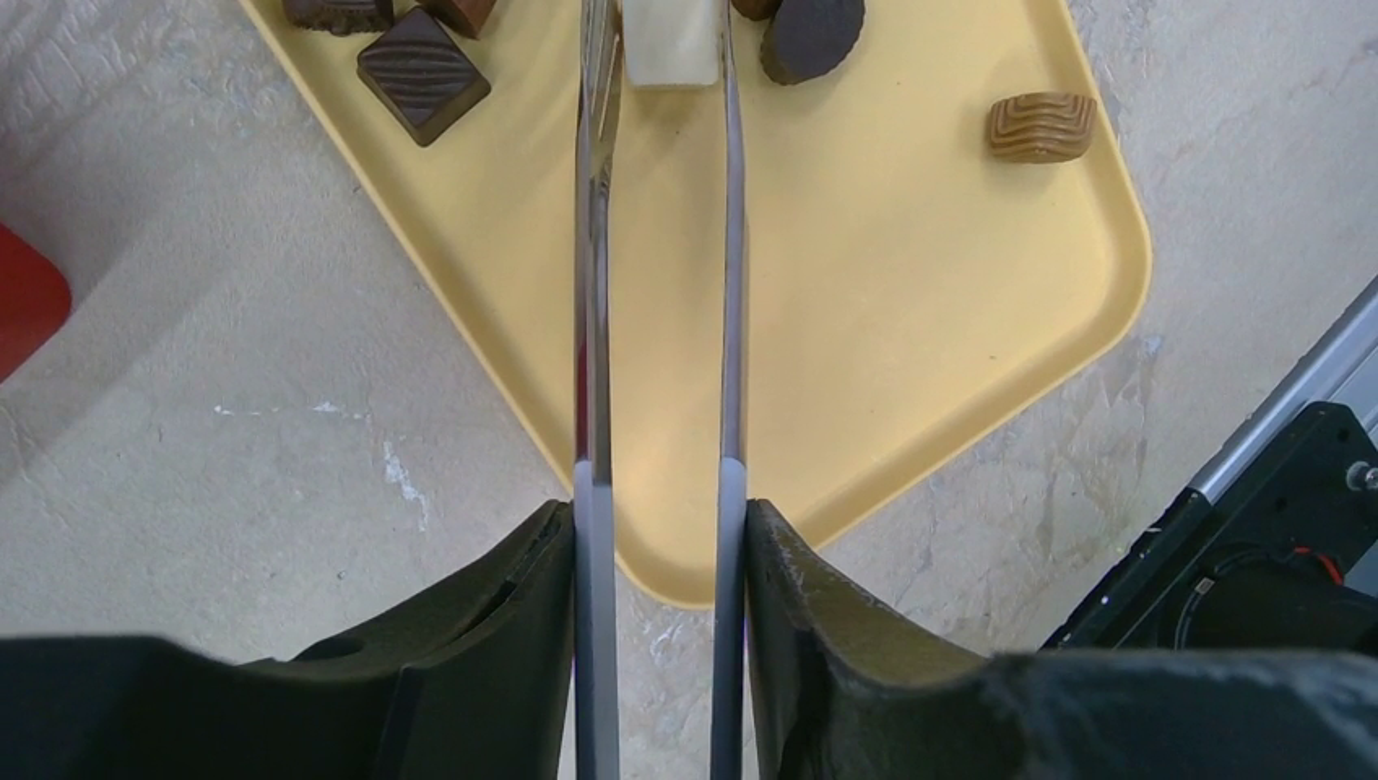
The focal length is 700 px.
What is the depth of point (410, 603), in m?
0.090
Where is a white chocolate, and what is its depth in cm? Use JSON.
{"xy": [668, 39], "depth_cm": 15.2}
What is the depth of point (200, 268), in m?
0.193
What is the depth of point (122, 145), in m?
0.184
